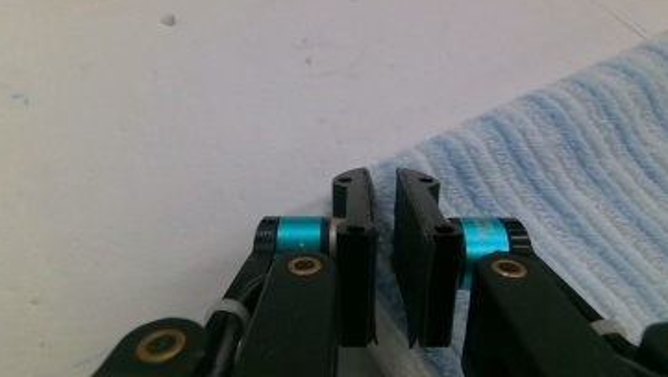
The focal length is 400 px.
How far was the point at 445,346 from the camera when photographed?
8.0 centimetres

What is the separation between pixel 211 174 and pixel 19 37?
0.316 ft

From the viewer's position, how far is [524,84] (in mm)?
155

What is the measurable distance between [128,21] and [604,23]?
8.21 inches

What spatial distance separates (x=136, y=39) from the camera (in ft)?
0.50

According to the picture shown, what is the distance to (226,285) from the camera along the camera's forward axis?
104 mm

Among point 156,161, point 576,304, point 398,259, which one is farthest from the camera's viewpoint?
point 156,161

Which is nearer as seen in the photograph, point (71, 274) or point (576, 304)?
point (576, 304)

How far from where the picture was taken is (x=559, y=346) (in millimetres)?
52

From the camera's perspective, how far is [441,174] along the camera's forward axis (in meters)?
0.11

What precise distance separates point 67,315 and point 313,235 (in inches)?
2.58

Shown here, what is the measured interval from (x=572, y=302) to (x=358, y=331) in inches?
1.53

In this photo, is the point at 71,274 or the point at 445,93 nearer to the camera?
the point at 71,274

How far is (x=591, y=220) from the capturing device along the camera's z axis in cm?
10.6

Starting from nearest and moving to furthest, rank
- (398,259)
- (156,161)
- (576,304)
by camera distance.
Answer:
(576,304), (398,259), (156,161)

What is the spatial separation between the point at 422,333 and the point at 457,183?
0.05 m

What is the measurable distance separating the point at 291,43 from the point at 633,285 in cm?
13.5

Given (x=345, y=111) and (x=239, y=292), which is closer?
(x=239, y=292)

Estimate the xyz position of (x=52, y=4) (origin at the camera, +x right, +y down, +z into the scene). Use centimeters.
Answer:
(-11.1, -7.3, 15.9)

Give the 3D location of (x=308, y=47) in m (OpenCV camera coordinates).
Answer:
(-0.010, -0.056, 0.157)

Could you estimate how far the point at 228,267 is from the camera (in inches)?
4.21

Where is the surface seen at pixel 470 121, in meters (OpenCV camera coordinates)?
(0.043, -0.021, 0.124)

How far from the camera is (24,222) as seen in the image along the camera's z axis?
0.359ft
